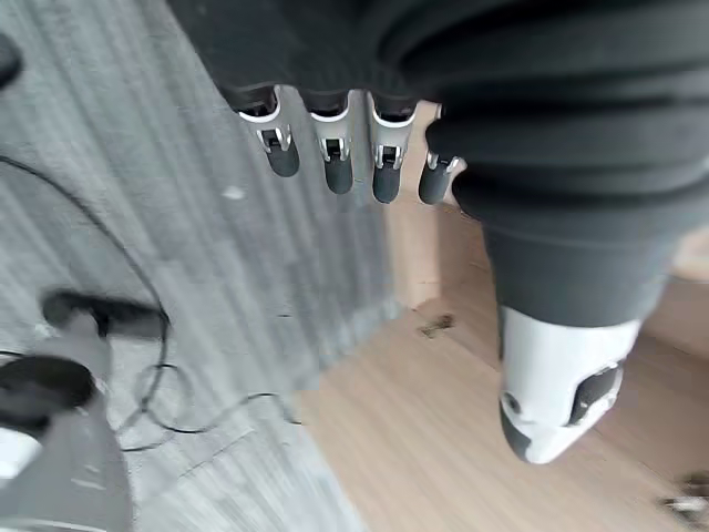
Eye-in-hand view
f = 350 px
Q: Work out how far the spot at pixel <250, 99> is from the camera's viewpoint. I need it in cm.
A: around 10.2 centimeters
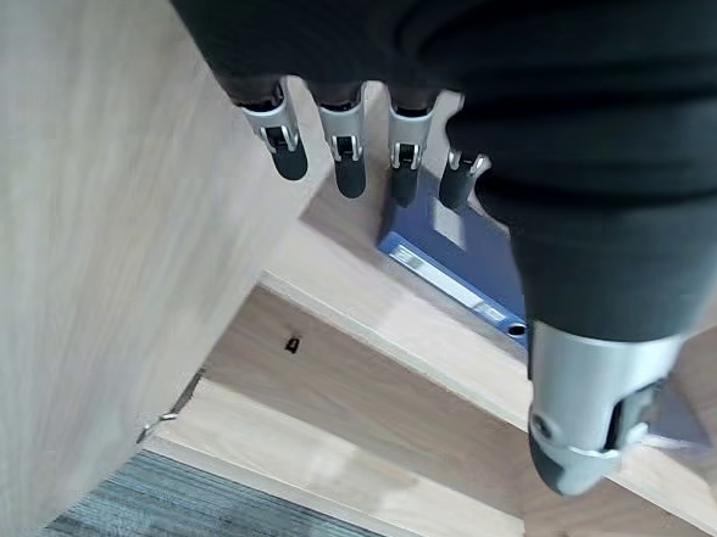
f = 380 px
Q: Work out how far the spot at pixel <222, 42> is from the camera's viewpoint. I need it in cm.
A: around 7.2 centimeters
